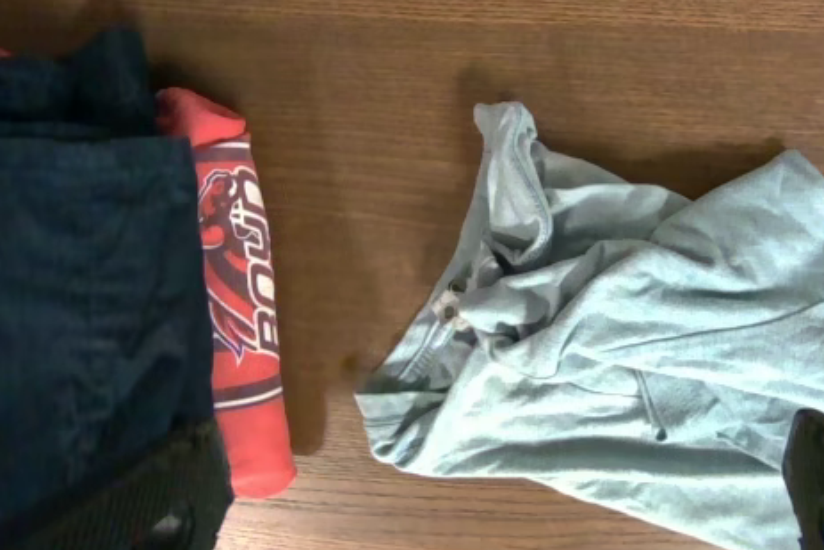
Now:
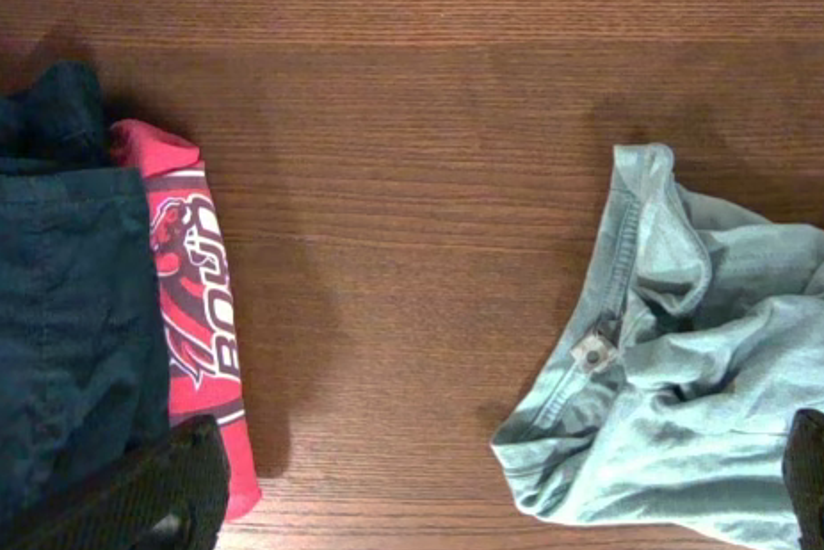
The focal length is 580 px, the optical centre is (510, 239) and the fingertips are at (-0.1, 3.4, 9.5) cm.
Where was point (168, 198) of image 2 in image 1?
[214, 169]
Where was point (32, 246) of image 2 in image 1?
[82, 214]
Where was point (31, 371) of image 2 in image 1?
[78, 341]
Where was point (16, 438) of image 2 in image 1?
[62, 408]
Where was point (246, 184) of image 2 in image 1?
[291, 158]
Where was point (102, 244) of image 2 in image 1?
[150, 215]
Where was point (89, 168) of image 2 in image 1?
[138, 136]
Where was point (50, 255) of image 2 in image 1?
[99, 224]
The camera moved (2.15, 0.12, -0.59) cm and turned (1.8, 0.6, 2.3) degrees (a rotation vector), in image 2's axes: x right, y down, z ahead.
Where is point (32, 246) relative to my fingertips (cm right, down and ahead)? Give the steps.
Same point in image 1: (82, 214)
Lens distortion: small
Corrected for the turn = (82, 214) rotated by (-1.8, -0.6, -2.3) degrees = (72, 250)
Shift in x = 72 − 32 = 40 px
Pixels from centre = 72 − 510 = -438 px
Depth = (focal length × move right − pixels from centre × move ahead) ÷ shift = (580 × 2.15 − (-438) × (-0.59)) ÷ 40 = (1247 − 258.42) ÷ 40 = 988.58 ÷ 40 = 24.7 cm
Right of the camera ≈ -20.6 cm
Down from the camera ≈ 0.3 cm
Offset = (right, down, depth) − fingertips = (-20.6, 0.3, 24.7) − (-0.1, 3.4, 9.5) = (-20.5, -3.1, 15.2) cm
Would the fingertips close on that exact spot? no
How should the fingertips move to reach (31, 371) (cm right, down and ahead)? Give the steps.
Same point in image 1: (78, 341)
Lens distortion: small
Corrected for the turn = (78, 341) rotated by (-1.8, -0.6, -2.3) degrees = (70, 378)
Shift in x = 70 − 31 = 39 px
Pixels from centre = 70 − 510 = -440 px
Depth = (focal length × move right − pixels from centre × move ahead) ÷ shift = (580 × 2.15 − (-440) × (-0.59)) ÷ 39 = (1247 − 259.6) ÷ 39 = 987.4 ÷ 39 = 25.3 cm
Right of the camera ≈ -21.2 cm
Down from the camera ≈ 5.9 cm
Offset = (right, down, depth) − fingertips = (-21.2, 5.9, 25.3) − (-0.1, 3.4, 9.5) = (-21.1, 2.5, 15.8) cm
Would the fingertips close on that exact spot? no
